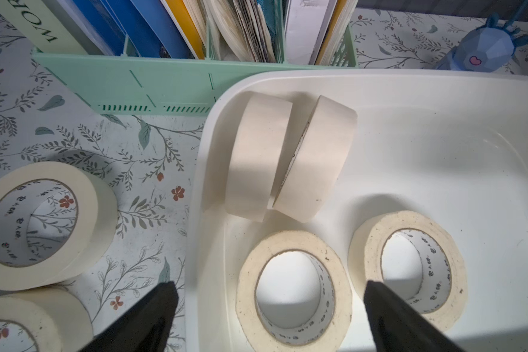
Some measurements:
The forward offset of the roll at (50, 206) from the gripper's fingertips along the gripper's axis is 13 cm.
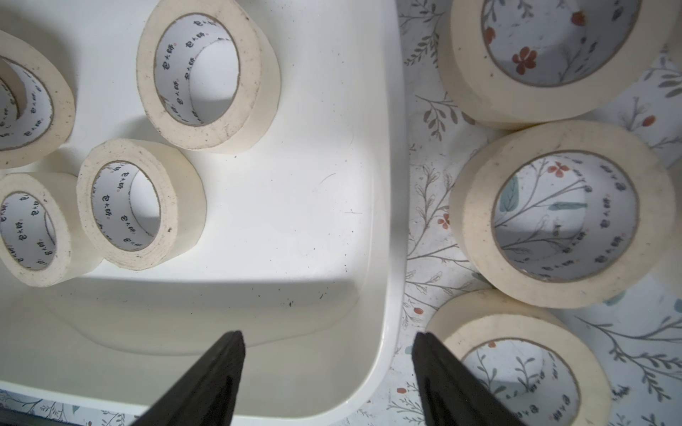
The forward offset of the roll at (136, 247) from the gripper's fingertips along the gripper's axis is 14 cm.
